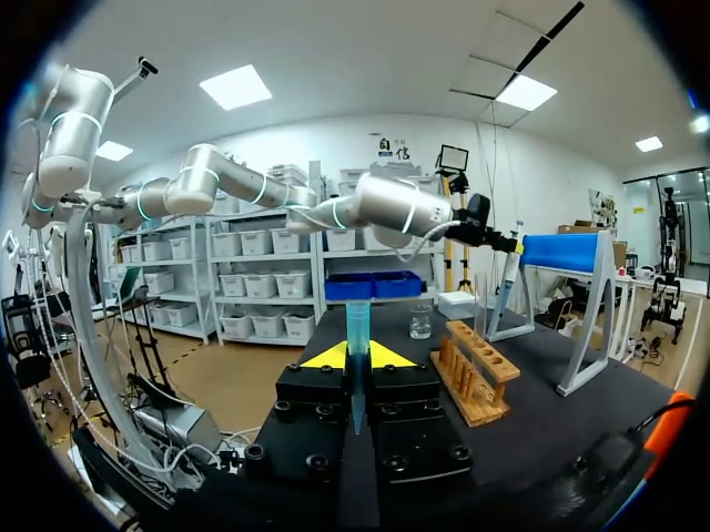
> Estimate depth: the spot at (262, 321). (Unit: feet) Roughly is fine.
approximately 7 ft
> Depth reading at the spot at (389, 295), in feet? Roughly is fine.
approximately 7 ft
> How far off is the spot at (382, 337) from whoever took this picture, in feet? Roughly is fine.
approximately 2 ft
> How far does the camera sit from the spot at (276, 84), in feet? Roughly is fine.
approximately 6 ft
> Let me know the depth of the spot at (244, 74). (Unit: feet) Roughly is fine.
approximately 5 ft
> In this photo, does the spot at (194, 212) lie less than 3 ft from the point the shot was taken from? (Y/N)
Y
